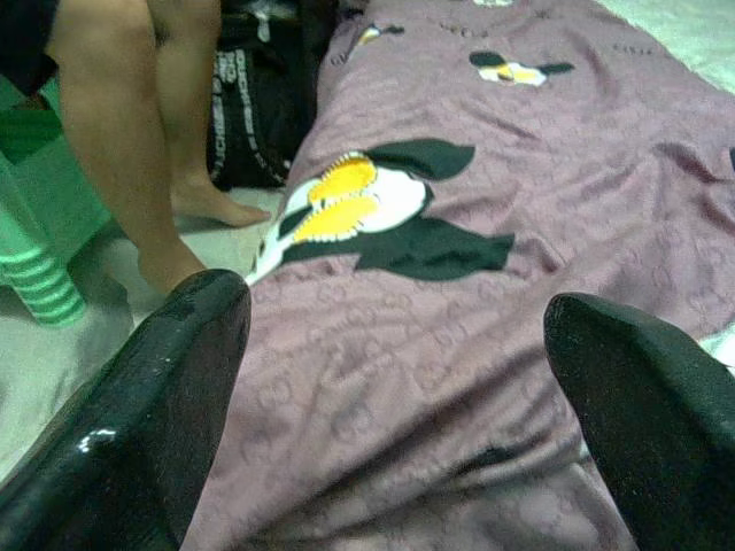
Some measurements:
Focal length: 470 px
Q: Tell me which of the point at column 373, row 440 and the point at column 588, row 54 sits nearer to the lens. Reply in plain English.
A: The point at column 373, row 440 is in front.
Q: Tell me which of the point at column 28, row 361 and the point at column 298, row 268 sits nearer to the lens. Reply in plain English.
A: The point at column 298, row 268 is in front.
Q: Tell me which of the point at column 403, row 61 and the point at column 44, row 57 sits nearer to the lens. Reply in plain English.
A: The point at column 44, row 57 is in front.
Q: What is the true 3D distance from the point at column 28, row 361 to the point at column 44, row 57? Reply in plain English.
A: Roughly 51.1 cm.
